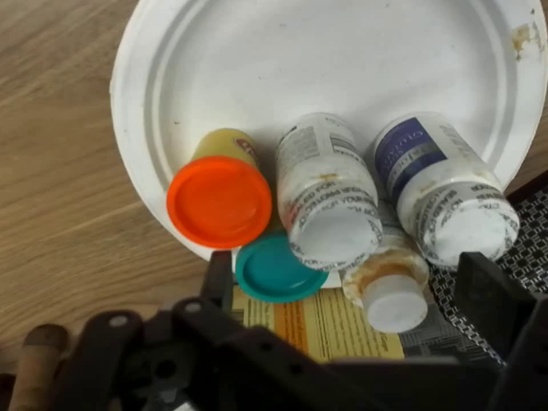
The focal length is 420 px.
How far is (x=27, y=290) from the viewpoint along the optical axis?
0.997ft

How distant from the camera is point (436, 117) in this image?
0.747 ft

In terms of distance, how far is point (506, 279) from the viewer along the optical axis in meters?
0.133

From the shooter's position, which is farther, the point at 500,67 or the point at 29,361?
the point at 29,361

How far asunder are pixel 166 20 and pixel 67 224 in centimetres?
15.5

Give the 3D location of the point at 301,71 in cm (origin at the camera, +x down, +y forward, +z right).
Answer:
(-7.0, 21.8, 1.4)

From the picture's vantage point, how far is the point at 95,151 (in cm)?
24.3

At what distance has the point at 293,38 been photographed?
0.684 feet

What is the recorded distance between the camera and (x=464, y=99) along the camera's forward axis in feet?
0.740

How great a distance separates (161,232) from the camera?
0.277 metres

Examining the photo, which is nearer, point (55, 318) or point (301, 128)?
point (301, 128)

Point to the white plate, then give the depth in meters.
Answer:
(334, 62), 0.216 meters

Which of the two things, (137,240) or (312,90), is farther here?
(137,240)

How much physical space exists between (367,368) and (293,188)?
3.96 inches

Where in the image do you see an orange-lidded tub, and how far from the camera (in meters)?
(218, 200), 0.195 meters

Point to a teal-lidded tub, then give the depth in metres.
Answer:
[279,270], 0.225 metres

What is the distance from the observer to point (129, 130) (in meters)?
0.214

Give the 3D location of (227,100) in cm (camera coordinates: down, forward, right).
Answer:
(-5.6, 22.6, -2.5)

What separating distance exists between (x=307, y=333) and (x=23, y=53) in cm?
22.3

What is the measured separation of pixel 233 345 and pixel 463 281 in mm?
101
